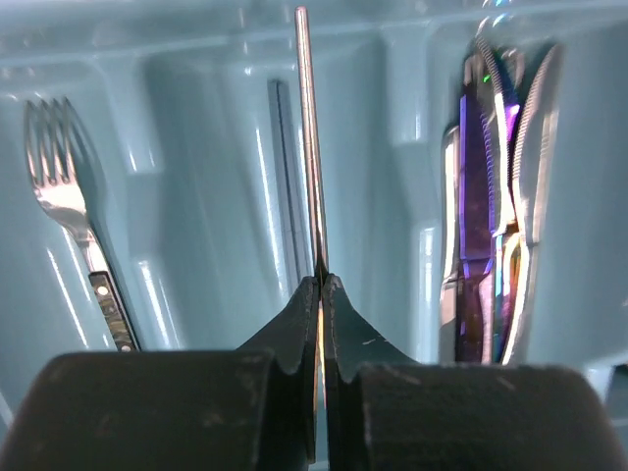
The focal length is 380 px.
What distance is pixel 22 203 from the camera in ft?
0.688

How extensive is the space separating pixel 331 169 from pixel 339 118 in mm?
29

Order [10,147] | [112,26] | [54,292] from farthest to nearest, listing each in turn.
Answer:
[54,292], [10,147], [112,26]

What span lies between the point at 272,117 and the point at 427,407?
0.640 ft

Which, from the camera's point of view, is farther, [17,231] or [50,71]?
[17,231]

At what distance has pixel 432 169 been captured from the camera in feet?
0.708

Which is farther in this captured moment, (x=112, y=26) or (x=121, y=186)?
(x=121, y=186)

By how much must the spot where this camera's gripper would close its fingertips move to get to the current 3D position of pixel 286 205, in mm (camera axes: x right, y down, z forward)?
(-20, -37, 78)

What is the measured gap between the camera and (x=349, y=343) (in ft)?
0.271

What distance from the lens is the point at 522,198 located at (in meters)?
0.231

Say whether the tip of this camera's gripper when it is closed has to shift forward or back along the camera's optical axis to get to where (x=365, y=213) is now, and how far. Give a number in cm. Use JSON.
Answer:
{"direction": "forward", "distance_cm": 8.1}

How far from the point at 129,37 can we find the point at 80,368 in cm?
19.1

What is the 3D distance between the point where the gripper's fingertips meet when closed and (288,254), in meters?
0.092

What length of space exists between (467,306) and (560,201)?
88mm

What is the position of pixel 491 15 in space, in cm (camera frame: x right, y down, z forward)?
(8.6, -11.1, 19.0)

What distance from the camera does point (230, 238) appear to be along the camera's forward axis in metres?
0.230

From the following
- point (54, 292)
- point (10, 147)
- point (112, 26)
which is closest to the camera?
point (112, 26)

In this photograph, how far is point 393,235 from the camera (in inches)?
9.17

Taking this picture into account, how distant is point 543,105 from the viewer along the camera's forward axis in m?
0.212

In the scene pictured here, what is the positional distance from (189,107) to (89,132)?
2.21 inches

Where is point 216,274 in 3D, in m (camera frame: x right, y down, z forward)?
(-0.064, 0.024, 0.238)

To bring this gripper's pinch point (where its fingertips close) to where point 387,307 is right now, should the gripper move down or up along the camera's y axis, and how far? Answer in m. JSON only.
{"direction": "down", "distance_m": 0.027}

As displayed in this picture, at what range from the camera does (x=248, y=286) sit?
0.800 feet

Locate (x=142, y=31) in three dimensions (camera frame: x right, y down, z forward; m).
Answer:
(-0.083, -0.096, 0.177)

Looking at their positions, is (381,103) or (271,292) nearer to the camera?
(381,103)

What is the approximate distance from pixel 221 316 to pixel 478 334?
17.6 cm

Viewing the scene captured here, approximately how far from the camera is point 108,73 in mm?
185
